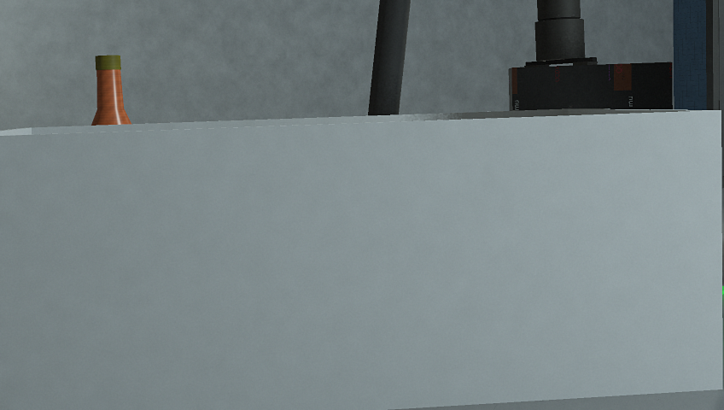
From where the picture was taken, pixel [247, 143] is about 0.850 metres away.
The estimated depth of pixel [317, 298] from the camera is 0.866 metres.
Measured in 3D, the distance from pixel [247, 143] to pixel [68, 231] is 0.146 metres.
